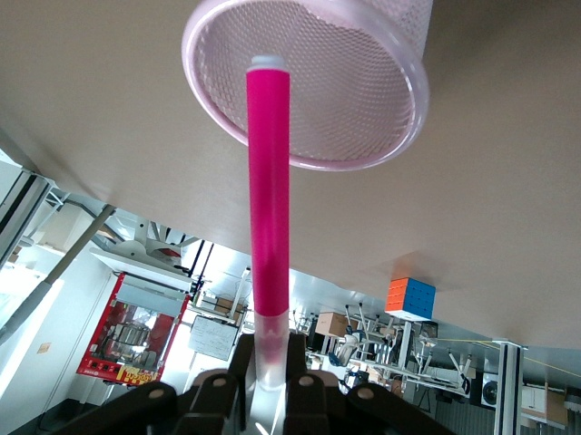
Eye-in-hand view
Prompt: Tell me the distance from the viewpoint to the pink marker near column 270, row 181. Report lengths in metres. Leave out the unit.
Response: 0.116

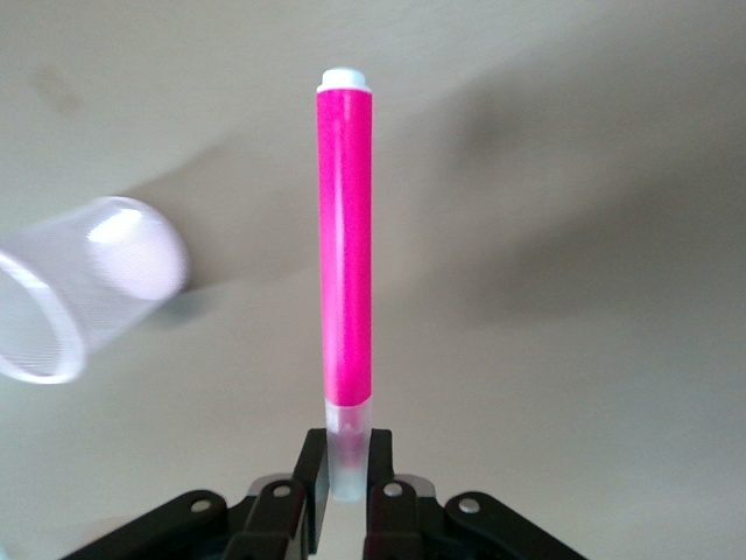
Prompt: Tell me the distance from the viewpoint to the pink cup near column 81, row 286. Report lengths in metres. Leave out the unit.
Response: 0.246

